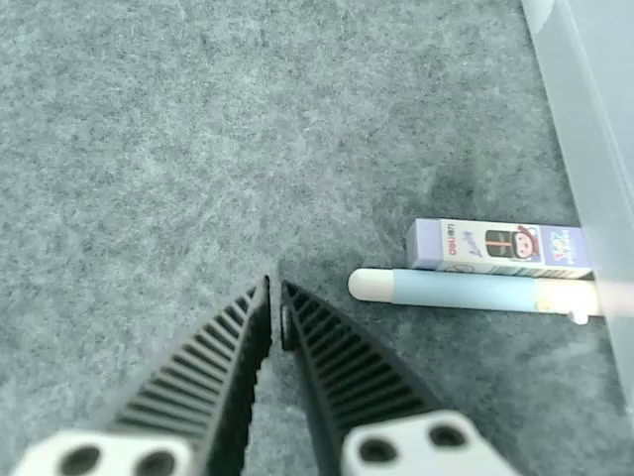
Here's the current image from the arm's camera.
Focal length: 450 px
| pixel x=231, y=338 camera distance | 10.8 centimetres. |
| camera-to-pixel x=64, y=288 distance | 17.2 centimetres. |
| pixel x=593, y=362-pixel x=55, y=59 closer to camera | Pixel x=593, y=362. |
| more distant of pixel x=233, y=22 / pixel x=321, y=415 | Pixel x=233, y=22. |
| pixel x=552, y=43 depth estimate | 19.4 centimetres. |
